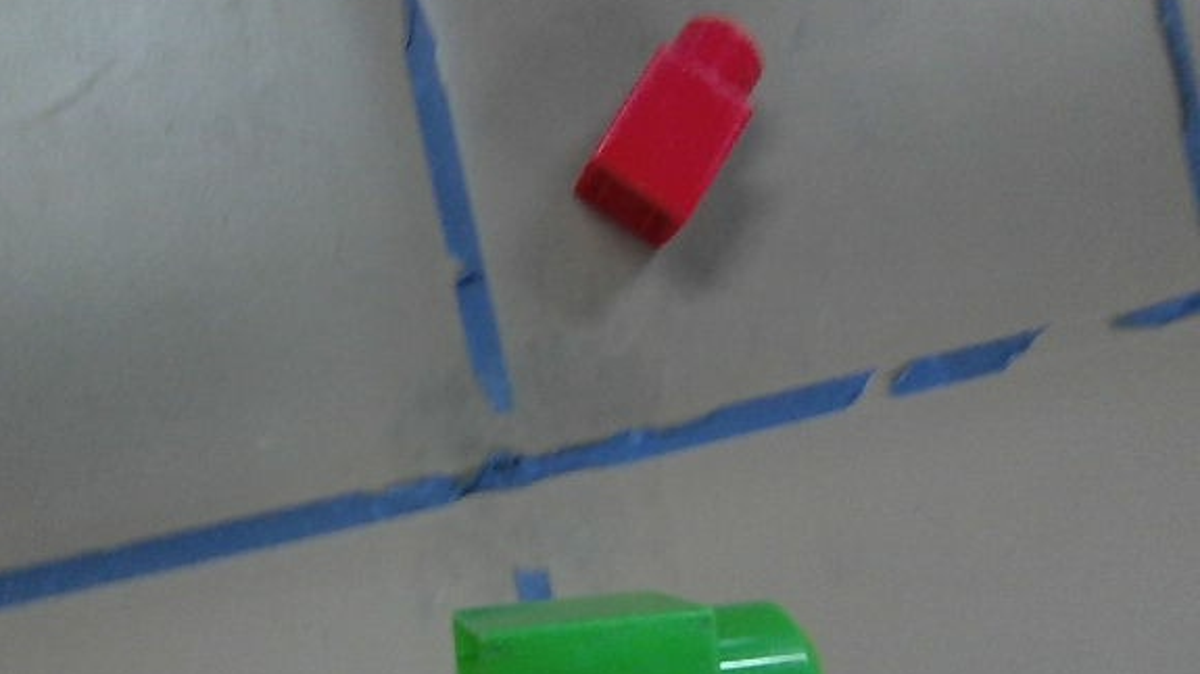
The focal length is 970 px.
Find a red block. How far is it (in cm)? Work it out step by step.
Position in the image: (664, 149)
Endpoints: (619, 222), (738, 28)
Span in pixels = sqrt((738 - 619)**2 + (222 - 28)**2) = 228 px
True span ~ 6.2 cm
Depth = focal length * true span / span in pixels = 970 * 6.2 / 228 = 26.4 cm
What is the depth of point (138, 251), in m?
0.274
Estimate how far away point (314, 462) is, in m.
0.278
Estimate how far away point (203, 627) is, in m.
0.273
